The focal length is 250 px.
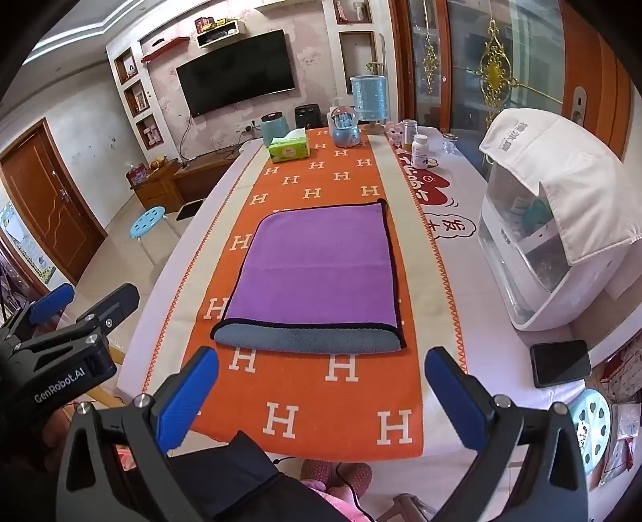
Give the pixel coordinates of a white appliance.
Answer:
(537, 241)

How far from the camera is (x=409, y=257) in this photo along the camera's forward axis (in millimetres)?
438

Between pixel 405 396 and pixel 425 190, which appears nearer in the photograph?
pixel 405 396

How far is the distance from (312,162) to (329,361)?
2.143 ft

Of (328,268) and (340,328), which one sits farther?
(328,268)

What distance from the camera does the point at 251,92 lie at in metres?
1.761

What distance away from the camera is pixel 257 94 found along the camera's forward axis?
178.8 cm

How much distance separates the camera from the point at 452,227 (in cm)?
47.8

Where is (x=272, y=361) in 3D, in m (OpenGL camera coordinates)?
(-0.074, -0.128, -0.346)

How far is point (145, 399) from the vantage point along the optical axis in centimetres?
6.4

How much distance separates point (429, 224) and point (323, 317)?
0.311 m

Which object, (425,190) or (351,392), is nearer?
(351,392)

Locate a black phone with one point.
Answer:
(559, 362)

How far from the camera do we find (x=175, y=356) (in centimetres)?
36.6

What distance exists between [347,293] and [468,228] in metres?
0.321

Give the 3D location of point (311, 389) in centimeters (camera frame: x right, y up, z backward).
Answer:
(-1.5, -15.6, -31.2)

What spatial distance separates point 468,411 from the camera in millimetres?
66

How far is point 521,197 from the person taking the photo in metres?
0.297

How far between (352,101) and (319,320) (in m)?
2.198
